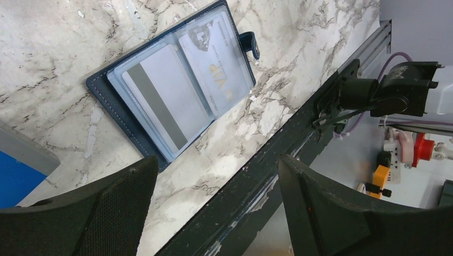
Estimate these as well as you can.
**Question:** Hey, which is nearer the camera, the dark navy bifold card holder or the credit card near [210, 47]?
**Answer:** The dark navy bifold card holder

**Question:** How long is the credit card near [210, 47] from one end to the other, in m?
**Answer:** 0.089 metres

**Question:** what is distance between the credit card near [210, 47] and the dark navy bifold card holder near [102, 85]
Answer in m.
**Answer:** 0.105 metres

